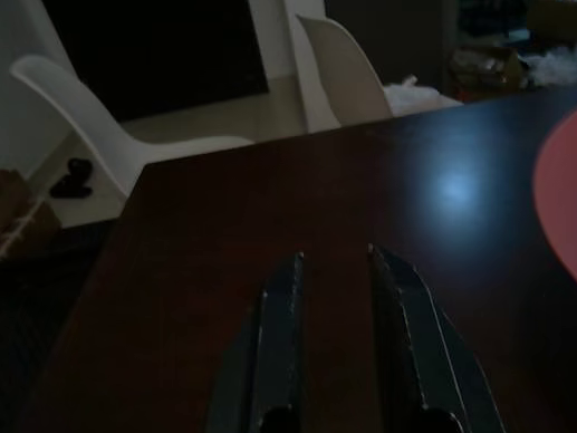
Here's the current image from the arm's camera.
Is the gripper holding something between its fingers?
No, there is nothing between its fingers.

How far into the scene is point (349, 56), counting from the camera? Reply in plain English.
I'd estimate 0.919 m.

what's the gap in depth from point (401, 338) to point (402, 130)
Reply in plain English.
I'd say 0.392 m.

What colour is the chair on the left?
White

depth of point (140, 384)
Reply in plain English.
About 0.275 m from the camera.

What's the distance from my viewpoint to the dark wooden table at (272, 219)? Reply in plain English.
Its depth is about 0.384 m.

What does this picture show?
A gripper reaches over a dark table in a dim room, with pale chairs behind it and the edge of a pinkish-red object at the right.

